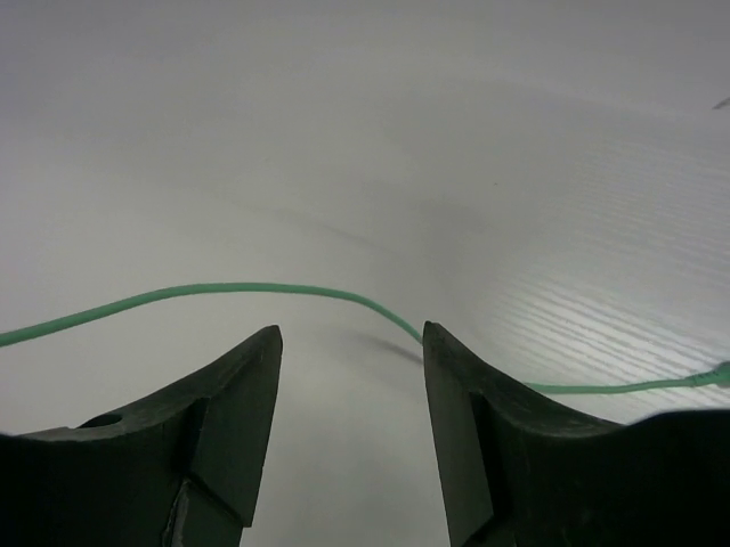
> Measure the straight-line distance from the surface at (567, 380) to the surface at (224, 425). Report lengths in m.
0.179
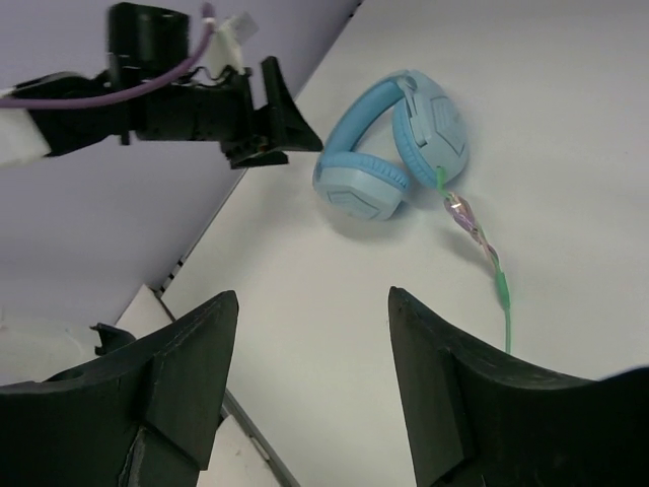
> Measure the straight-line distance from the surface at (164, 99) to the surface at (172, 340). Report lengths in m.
0.333
